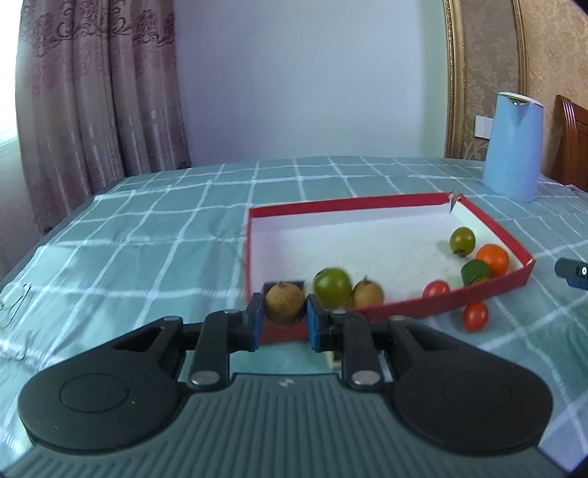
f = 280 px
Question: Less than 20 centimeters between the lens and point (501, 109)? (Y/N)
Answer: N

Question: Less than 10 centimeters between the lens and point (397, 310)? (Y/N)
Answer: N

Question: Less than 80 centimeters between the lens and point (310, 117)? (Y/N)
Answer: N

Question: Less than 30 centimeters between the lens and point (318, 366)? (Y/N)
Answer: Y

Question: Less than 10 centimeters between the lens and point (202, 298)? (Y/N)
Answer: N

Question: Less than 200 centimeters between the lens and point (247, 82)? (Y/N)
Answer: Y

